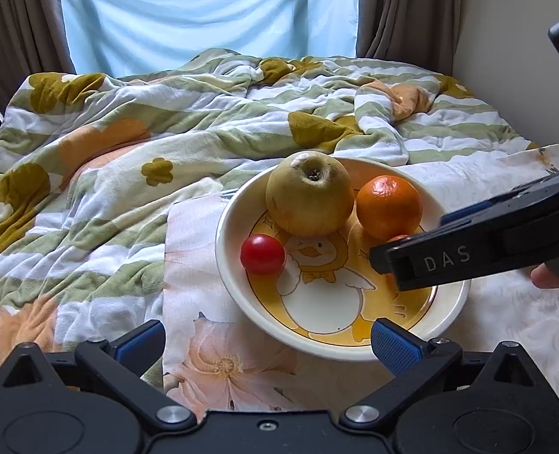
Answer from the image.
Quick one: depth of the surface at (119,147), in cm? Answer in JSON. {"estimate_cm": 67.6}
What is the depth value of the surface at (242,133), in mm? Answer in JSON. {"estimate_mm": 669}
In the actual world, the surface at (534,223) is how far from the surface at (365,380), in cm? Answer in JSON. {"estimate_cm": 14.8}
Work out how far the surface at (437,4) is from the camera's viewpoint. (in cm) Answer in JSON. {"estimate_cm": 103.4}
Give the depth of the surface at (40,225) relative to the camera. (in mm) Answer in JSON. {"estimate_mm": 569}
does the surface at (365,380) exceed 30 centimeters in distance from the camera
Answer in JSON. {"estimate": false}
